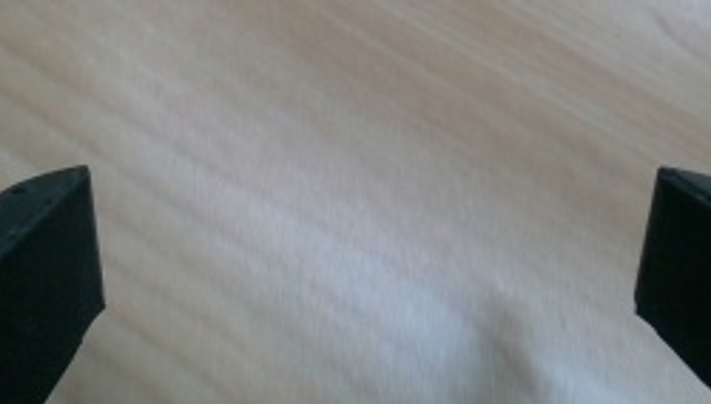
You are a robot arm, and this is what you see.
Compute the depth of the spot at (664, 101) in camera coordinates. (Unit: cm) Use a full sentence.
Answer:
In this image, the depth of the spot at (664, 101) is roughly 15.9 cm.
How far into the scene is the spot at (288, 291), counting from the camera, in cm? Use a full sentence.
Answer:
Seen from the camera, the spot at (288, 291) lies at a depth of 13.5 cm.
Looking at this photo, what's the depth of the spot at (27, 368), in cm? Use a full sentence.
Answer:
The spot at (27, 368) appears at a camera distance of 7.2 cm.
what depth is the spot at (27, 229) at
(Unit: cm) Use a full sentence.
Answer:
The camera is separated from the spot at (27, 229) by 7.2 cm.
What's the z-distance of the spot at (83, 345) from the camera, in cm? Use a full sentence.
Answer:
The spot at (83, 345) is at a depth of 12.8 cm.
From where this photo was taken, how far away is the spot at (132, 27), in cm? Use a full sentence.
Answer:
The spot at (132, 27) appears at a camera distance of 15.6 cm.
